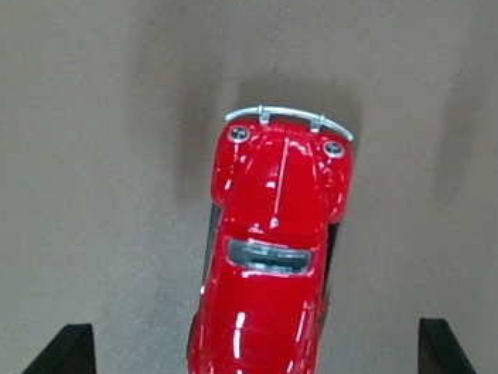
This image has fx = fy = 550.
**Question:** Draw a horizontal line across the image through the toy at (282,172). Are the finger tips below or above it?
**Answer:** below

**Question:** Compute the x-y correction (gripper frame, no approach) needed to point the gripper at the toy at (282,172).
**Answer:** 0.6 cm right; 4.6 cm up

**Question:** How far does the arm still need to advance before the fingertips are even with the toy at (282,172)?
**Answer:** 1.4 cm

